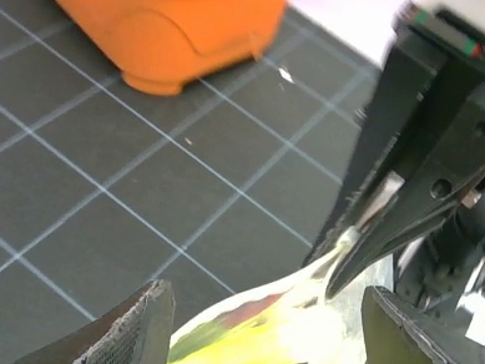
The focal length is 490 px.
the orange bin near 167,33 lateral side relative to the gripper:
left
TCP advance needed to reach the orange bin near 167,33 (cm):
40.9
